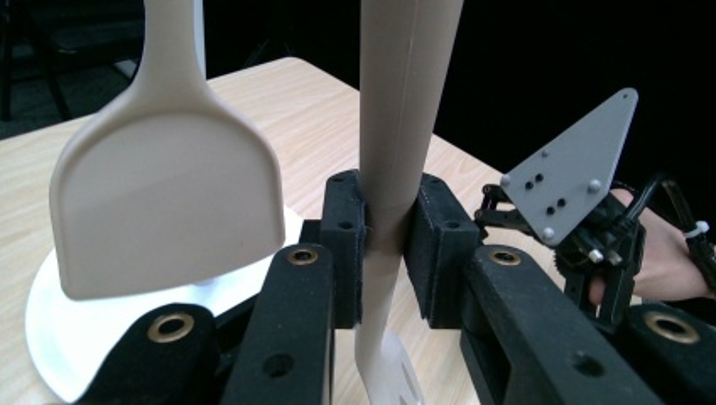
Checking: how far is point (431,275) from my camera right now (inches)? Answer: 3.3
how far is point (88,250) from point (591,144) in real life
Measure in inches. Answer: 9.8
Which object lies further away from the lens, point (591,144) or point (495,291)? Answer: point (591,144)
Which has the larger distance to the camera, point (463,191) or point (331,58)? Answer: point (331,58)
Estimate the distance between the camera and point (88,250). Measure in inches. Answer: 6.0
What is the depth value of point (401,152) (inches)? Answer: 3.2
Please determine how far apart point (463,191) and point (431,275) are. Measure in inches. Answer: 16.2
Please estimate how far point (495,291) lies from point (331,58). Measure in inches. Answer: 59.2
